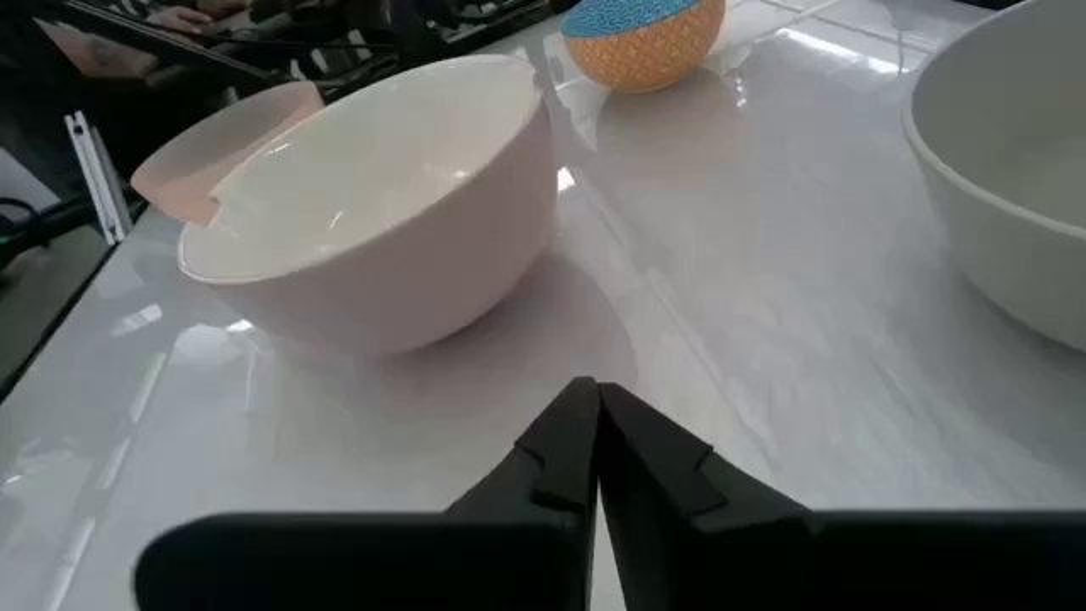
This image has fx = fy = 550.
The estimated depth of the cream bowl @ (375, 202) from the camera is 0.343 m.
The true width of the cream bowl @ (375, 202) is 0.153 m.
